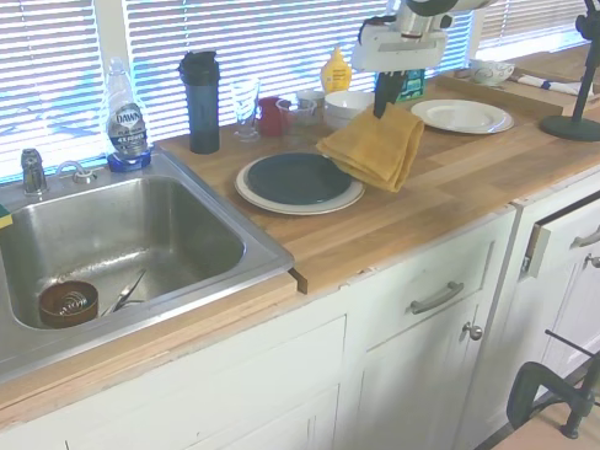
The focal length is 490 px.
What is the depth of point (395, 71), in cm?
89.8
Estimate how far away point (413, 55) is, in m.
0.888
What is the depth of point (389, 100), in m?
0.930
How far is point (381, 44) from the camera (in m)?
0.844
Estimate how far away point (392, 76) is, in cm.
90.2
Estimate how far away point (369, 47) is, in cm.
83.1
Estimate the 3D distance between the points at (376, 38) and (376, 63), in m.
0.047
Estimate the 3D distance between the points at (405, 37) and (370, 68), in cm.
7.7
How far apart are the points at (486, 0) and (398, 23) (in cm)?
13.8
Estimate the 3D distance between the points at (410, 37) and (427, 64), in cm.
9.5
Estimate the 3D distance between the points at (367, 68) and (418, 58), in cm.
11.8
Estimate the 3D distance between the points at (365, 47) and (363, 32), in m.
0.025
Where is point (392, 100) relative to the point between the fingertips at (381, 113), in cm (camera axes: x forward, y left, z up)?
-2.2, -1.4, 2.4
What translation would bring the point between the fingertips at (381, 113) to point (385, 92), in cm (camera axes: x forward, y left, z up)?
-4.0, 0.6, 3.5
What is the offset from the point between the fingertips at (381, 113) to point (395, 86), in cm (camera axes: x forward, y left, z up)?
-3.8, -1.3, 4.7
